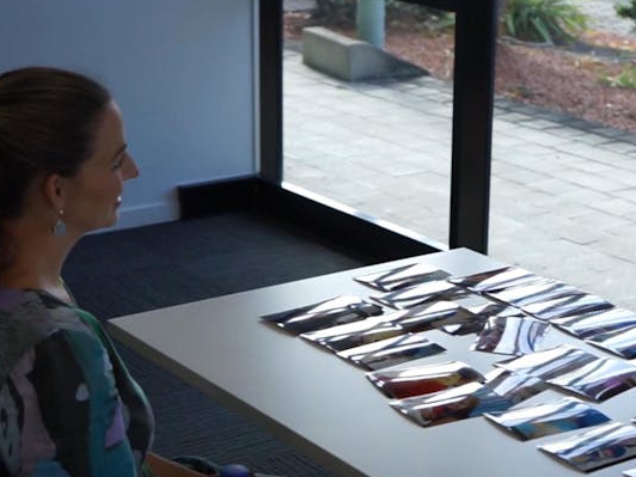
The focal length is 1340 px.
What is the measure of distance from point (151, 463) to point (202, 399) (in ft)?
5.47

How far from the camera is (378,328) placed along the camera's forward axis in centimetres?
245

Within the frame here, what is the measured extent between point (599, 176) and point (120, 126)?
2.62 m

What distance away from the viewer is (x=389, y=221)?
499 centimetres

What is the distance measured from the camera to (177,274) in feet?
15.8

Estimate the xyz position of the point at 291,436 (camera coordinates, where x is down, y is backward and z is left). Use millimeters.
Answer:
(302, -2035, 41)

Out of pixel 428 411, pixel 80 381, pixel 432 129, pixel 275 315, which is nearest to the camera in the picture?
pixel 80 381

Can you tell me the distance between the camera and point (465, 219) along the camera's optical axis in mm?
4553

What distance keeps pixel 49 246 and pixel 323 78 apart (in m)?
3.47

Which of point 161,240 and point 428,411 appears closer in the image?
point 428,411

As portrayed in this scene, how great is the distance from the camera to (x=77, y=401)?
1728 mm

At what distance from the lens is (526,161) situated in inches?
175

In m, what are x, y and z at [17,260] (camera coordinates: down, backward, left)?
(0.03, -1.86, 0.42)

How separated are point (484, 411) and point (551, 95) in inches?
93.8

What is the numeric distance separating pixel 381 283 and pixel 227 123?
114 inches

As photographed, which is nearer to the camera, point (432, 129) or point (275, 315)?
point (275, 315)

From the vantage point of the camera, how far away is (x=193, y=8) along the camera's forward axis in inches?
209

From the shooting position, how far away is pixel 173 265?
4922 mm

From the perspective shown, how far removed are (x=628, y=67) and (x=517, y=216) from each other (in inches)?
27.7

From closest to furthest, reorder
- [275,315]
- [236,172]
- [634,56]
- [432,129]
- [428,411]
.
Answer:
1. [428,411]
2. [275,315]
3. [634,56]
4. [432,129]
5. [236,172]

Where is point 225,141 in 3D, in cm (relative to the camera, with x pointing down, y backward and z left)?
(-40, -552, 38)

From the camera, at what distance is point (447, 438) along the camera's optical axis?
200 centimetres
